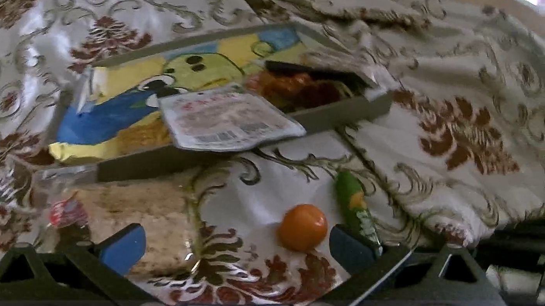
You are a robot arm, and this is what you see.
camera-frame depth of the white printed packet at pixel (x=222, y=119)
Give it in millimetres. 248 millimetres
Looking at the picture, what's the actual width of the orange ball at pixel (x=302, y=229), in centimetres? 3.6 centimetres
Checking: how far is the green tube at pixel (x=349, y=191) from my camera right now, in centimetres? 22.0 centimetres
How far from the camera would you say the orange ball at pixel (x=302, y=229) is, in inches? 7.6 inches
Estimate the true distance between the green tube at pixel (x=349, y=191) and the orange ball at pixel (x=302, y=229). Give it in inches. 2.2 inches
